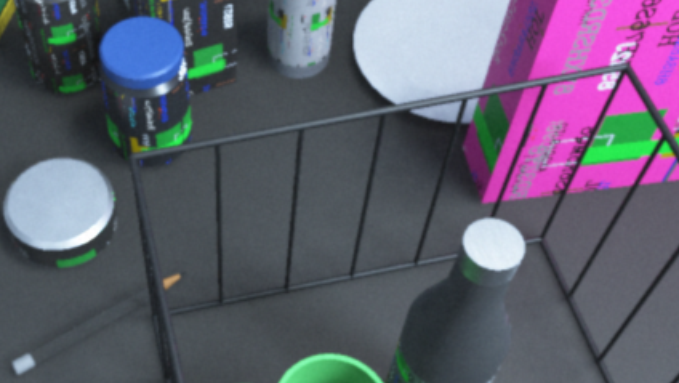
- How far back is the spot at column 23, row 60 relative to the can at column 61, row 212, as seen by the camera? Round it. Use a full sentence.
- How much farther the spot at column 23, row 60 is than the can at column 61, row 212 from the camera: 0.13 m.
- Distance from the spot at column 500, row 64 to the can at column 61, row 212? Round it. Use a full sentence.
- The actual distance between the can at column 61, row 212 and the spot at column 500, row 64 is close to 0.34 m.
- What is the distance between the camera and the spot at column 303, row 255? Round it. Use a full sentence.
- The distance from the camera to the spot at column 303, row 255 comes out to 0.77 m.
